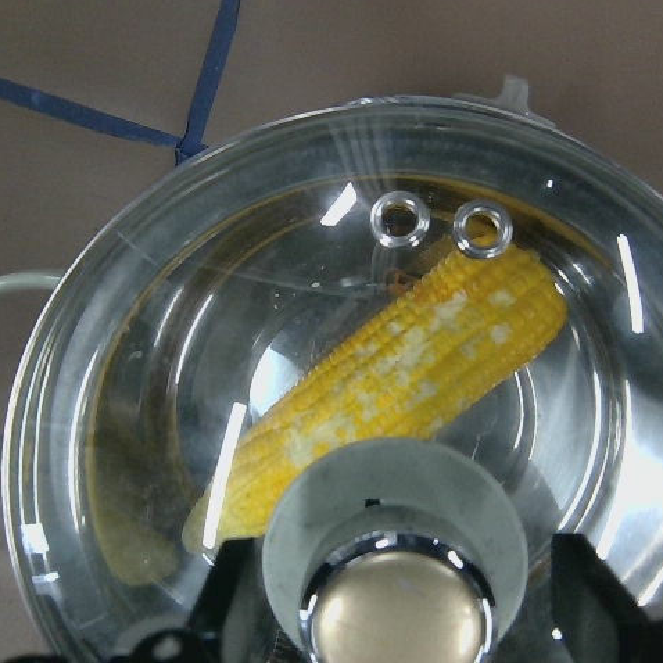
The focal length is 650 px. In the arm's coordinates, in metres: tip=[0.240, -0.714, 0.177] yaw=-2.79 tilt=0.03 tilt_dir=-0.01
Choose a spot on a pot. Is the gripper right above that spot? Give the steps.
Pot: at (635, 434)
Where the gripper would land: (401, 562)
Error right in the picture ≈ 0.095 m
Error up in the picture ≈ 0.004 m
Picture right, in the arm's axes = (cos(yaw), sin(yaw)) = (cos(-2.79), sin(-2.79)) = (-0.939, -0.344)
Picture up, in the arm's axes = (-sin(yaw), cos(yaw)) = (0.344, -0.939)
Move = error right × picture right + error up × picture up = 0.095 × (-0.939, -0.344) + 0.004 × (0.344, -0.939) = (-0.088, -0.036) m
New position = tip + move = (0.240, -0.714) + (-0.088, -0.036) = (0.152, -0.750) m
Distance to move = √((-0.088)² + (-0.036)²) = 0.095 m
Lined up (within 0.02 m)? 0.095 ≥ 0.02, so no
